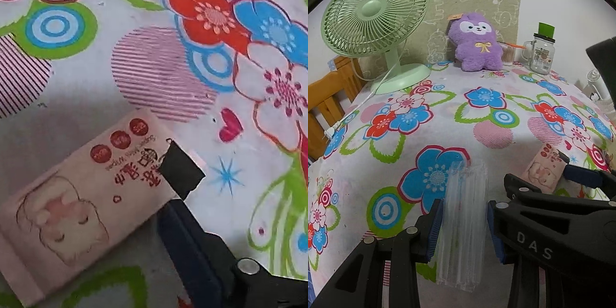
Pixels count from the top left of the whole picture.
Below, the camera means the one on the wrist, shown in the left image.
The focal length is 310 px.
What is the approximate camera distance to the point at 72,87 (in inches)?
5.64

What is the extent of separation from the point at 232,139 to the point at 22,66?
113 millimetres

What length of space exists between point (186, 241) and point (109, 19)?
0.134 meters

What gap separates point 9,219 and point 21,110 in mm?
53

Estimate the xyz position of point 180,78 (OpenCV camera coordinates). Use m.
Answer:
(0.015, -0.038, 0.157)

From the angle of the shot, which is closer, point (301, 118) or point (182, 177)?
point (182, 177)

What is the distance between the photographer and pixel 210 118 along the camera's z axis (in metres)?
0.151

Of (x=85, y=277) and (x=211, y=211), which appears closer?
(x=85, y=277)

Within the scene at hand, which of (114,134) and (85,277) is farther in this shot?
(114,134)

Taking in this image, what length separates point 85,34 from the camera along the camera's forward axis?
0.521 ft

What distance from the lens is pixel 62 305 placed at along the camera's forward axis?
0.344 feet

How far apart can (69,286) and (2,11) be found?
0.526ft

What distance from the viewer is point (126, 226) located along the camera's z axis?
11.6cm

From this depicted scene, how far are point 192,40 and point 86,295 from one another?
0.144 m

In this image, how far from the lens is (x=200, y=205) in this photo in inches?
5.20

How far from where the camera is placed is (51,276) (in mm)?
103

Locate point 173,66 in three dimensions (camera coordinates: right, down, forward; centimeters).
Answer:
(1.1, -4.6, 16.0)

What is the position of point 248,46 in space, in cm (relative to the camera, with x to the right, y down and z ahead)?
(6.3, -6.3, 17.9)

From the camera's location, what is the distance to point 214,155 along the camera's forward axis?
0.143 meters

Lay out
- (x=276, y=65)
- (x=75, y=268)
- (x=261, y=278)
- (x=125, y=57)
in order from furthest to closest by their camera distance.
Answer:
(x=276, y=65) → (x=125, y=57) → (x=75, y=268) → (x=261, y=278)

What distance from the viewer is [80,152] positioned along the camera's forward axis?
12.5 cm

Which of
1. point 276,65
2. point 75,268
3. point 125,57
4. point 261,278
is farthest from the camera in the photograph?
point 276,65

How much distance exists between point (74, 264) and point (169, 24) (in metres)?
0.142
